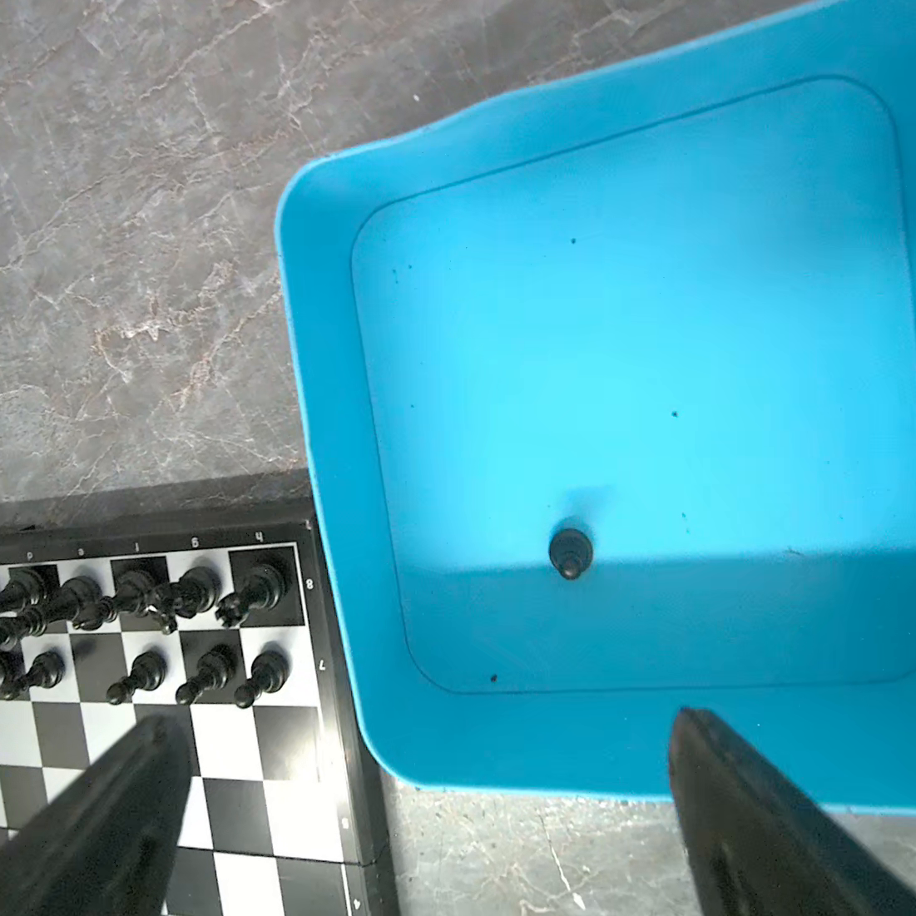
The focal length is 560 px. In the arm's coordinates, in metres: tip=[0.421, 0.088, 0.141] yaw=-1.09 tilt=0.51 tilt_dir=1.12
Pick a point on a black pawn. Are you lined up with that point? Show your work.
Black pawn: pixel (269, 671)
Where the gripper would land: (524, 542)
Error right in the image ≈ -0.099 m
Error up in the image ≈ -0.052 m
Image right, in the arm's axes = (cos(yaw), sin(yaw)) = (cos(-1.09), sin(-1.09)) = (0.462, -0.887)
Image up, in the arm's axes = (-sin(yaw), cos(yaw)) = (0.887, 0.462)
Move = error right × image right + error up × image up = -0.099 × (0.462, -0.887) + (-0.052) × (0.887, 0.462) = (-0.092, 0.064) m
Goal = tip + move = (0.421, 0.088) + (-0.092, 0.064) = (0.329, 0.152) m
Length of the move = √((-0.092)² + 0.064²) = 0.112 m
Lined up (within 0.02 m)? 0.112 ≥ 0.02, so no
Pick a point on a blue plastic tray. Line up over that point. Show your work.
Blue plastic tray: pixel (674, 304)
Where the gripper would land: (524, 542)
Error right in the image ≈ 0.051 m
Error up in the image ≈ 0.082 m
Image right, in the arm's axes = (cos(yaw), sin(yaw)) = (cos(-1.09), sin(-1.09)) = (0.462, -0.887)
Image up, in the arm's axes = (-sin(yaw), cos(yaw)) = (0.887, 0.462)
Move = error right × image right + error up × image up = 0.051 × (0.462, -0.887) + 0.082 × (0.887, 0.462) = (0.096, -0.007) m
Goal = tip + move = (0.421, 0.088) + (0.096, -0.007) = (0.517, 0.081) m
Length of the move = √(0.096² + (-0.007)²) = 0.096 m
Lined up before moving (within 0.02 m)? 0.096 ≥ 0.02, so no
